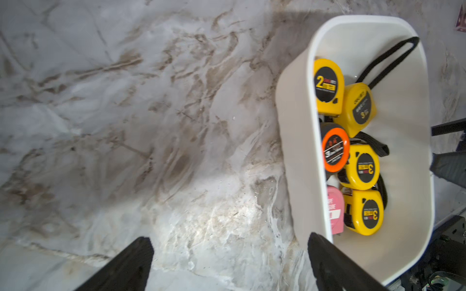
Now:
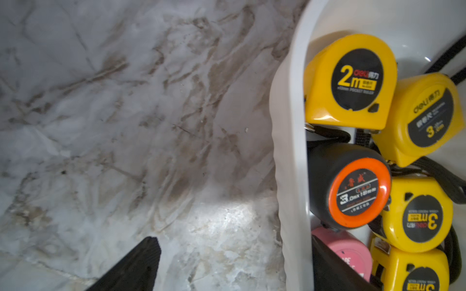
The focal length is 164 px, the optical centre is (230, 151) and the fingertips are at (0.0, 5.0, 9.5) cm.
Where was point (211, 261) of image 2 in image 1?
[207, 226]
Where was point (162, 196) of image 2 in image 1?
[166, 170]
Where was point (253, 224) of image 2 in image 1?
[240, 192]
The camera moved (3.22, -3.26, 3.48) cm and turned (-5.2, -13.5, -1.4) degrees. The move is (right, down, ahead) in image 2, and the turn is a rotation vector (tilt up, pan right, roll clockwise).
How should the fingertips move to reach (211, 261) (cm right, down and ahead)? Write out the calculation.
In image 1: (207, 226)
Lens distortion: small
With the camera's turn undone = (207, 226) rotated by (5.2, 13.5, 1.4) degrees = (244, 208)
Shift in y = 208 - 261 = -53 px
Pixels from centre = 208 - 151 = 57 px
Depth = (focal length * move down - pixels from centre * move ahead) / shift = (164 * (-3.26) - 57 * 3.48) / (-53) = (-534.64 - 198.36) / (-53) = -733 / (-53) = 13.8 cm
Right of the camera: about -1.6 cm
Down from the camera: about 8.6 cm
Offset = (right, down, depth) - fingertips = (-1.6, 8.6, 13.8) - (0.0, 5.0, 9.5) = (-1.6, 3.6, 4.3) cm
If I closed now, would that point be between the fingertips? no
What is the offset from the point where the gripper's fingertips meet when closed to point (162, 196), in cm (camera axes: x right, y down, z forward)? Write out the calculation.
In image 1: (166, 170)
Lens distortion: small
With the camera's turn undone = (166, 170) rotated by (5.2, 13.5, 1.4) degrees = (208, 153)
Shift in x = 208 - 162 = 46 px
Pixels from centre = 208 - 230 = -22 px
Depth = (focal length * move right - pixels from centre * move ahead) / shift = (164 * 3.22 - (-22) * 3.48) / 46 = (528.08 - (-76.56)) / 46 = 604.64 / 46 = 13.1 cm
Right of the camera: about -5.5 cm
Down from the camera: about 3.4 cm
Offset = (right, down, depth) - fingertips = (-5.5, 3.4, 13.1) - (0.0, 5.0, 9.5) = (-5.5, -1.6, 3.6) cm
If I closed now, would that point be between the fingertips? no
